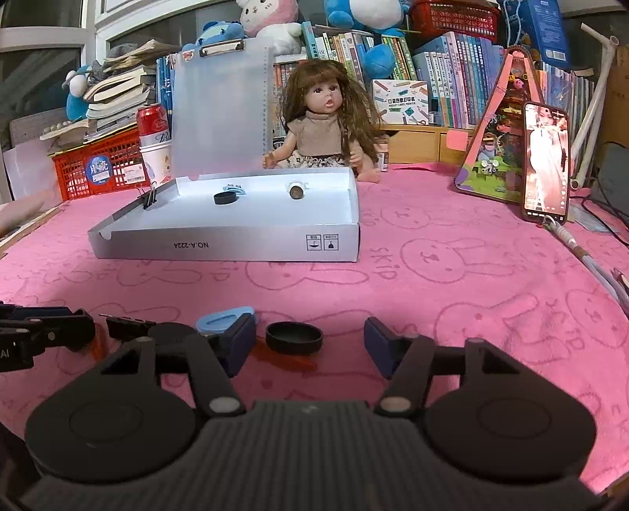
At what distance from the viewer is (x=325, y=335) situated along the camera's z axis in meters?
0.181

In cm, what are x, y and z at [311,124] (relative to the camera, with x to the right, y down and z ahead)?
(0.2, -23.0, 50.4)

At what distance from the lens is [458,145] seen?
0.426 metres

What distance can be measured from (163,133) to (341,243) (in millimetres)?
489

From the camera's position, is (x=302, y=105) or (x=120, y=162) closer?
(x=302, y=105)

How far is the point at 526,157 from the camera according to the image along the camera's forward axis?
30.4 centimetres

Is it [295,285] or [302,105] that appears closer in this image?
[295,285]

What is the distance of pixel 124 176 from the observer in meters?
0.606

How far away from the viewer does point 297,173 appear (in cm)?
44.8

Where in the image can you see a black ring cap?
(293,337)

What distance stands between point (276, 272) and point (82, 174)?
73.8 centimetres

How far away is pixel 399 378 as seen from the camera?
2.60 inches

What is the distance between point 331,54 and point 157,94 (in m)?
0.405

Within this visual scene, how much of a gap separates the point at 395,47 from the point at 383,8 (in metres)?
0.109

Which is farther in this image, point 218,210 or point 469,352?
point 218,210

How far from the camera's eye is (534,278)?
0.686ft

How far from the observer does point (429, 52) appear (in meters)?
0.484

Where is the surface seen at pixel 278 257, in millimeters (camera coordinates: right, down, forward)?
(-28, 7, 257)
